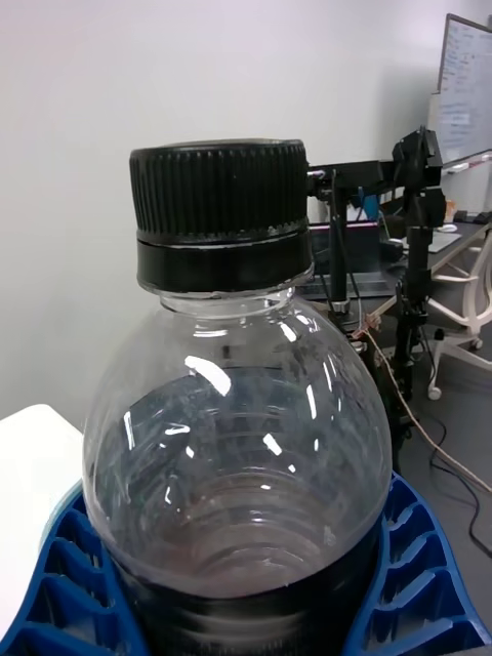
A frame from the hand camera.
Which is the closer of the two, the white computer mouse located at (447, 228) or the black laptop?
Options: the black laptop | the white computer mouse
the black laptop
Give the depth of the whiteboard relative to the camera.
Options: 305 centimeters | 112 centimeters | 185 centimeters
305 centimeters
